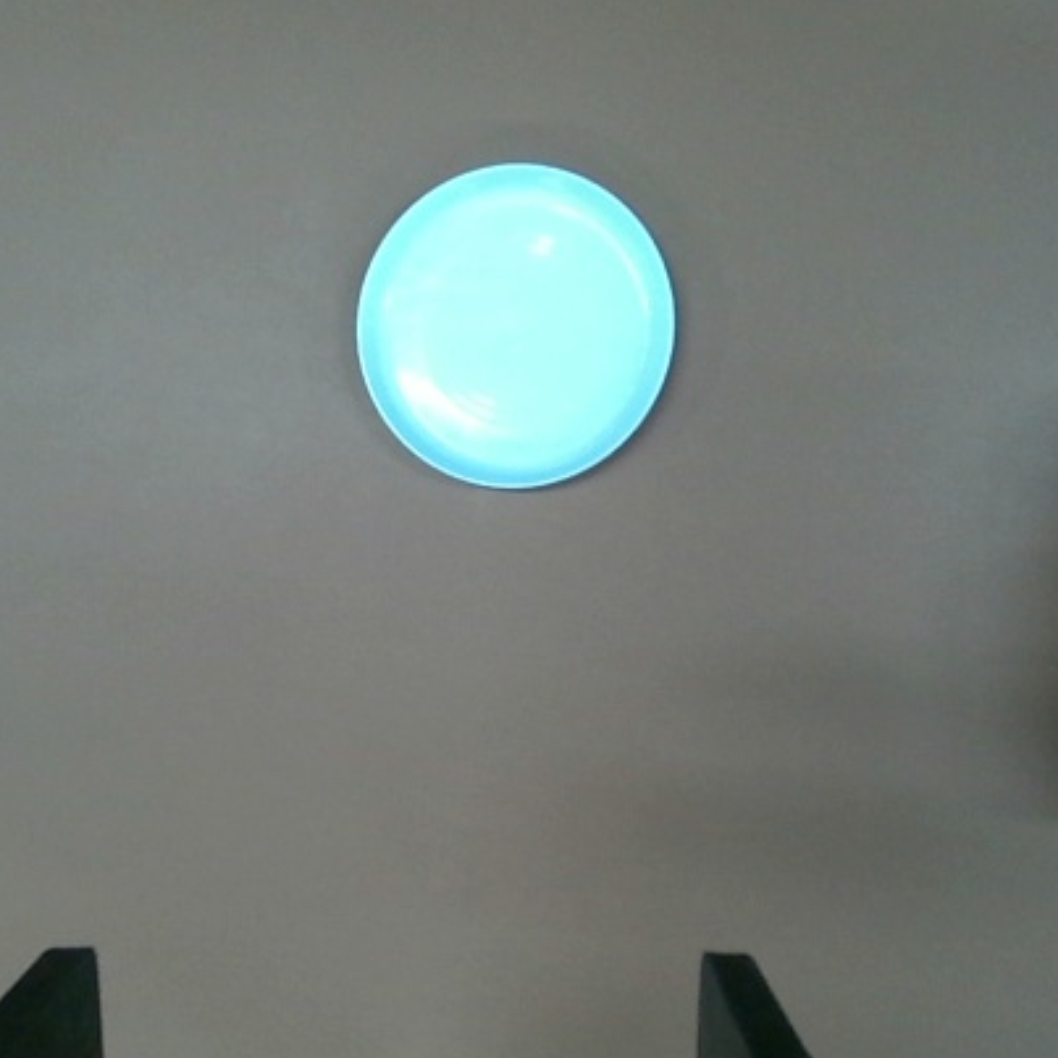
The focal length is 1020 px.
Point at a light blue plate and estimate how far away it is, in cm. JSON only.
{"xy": [515, 324], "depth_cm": 60.5}
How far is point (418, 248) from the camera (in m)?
0.603
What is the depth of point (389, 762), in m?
0.652
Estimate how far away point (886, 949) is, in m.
0.633
